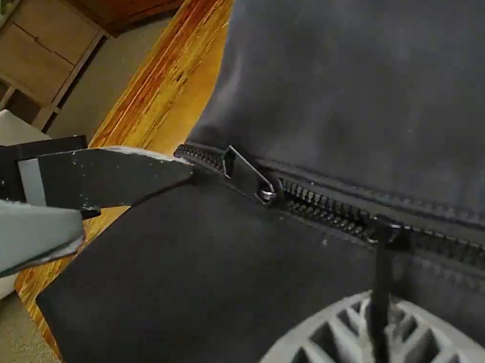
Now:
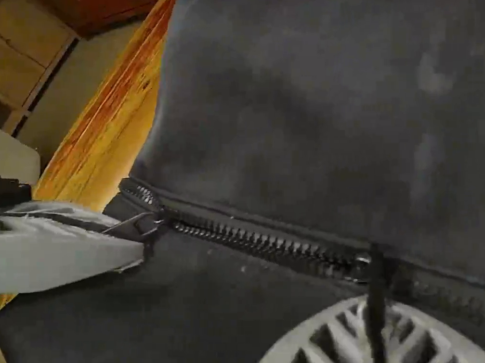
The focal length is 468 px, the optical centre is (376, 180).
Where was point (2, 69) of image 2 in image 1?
[31, 66]
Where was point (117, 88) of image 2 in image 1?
[149, 81]
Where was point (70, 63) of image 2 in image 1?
[98, 60]
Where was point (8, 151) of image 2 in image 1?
hidden
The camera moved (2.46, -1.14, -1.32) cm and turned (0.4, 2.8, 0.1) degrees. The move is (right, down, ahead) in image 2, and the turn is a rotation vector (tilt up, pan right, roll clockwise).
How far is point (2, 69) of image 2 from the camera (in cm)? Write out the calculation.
Match in image 1: (31, 66)
Lens distortion: too large to triangulate
Depth: about 299.9 cm
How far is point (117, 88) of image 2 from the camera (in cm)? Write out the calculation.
Match in image 1: (149, 81)
Lens distortion: too large to triangulate
Depth: about 108.1 cm
